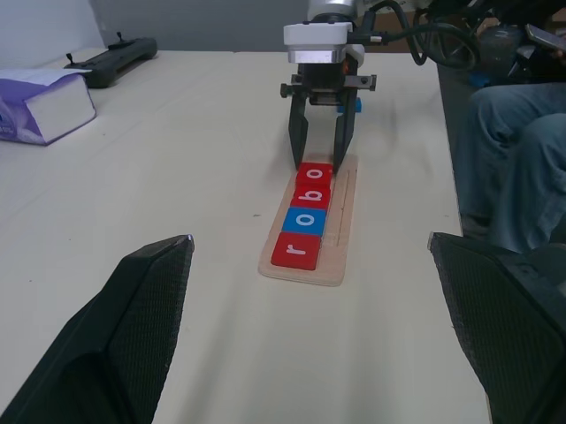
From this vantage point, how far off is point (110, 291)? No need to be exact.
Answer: 0.07 m
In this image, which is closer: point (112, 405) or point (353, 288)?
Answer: point (112, 405)
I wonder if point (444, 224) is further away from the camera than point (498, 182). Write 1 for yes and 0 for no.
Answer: 0
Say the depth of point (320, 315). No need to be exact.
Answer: 0.23 m
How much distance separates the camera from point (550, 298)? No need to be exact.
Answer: 0.06 m
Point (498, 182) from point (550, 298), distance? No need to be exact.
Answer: 1.05 m
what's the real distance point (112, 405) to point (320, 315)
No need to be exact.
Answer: 0.18 m
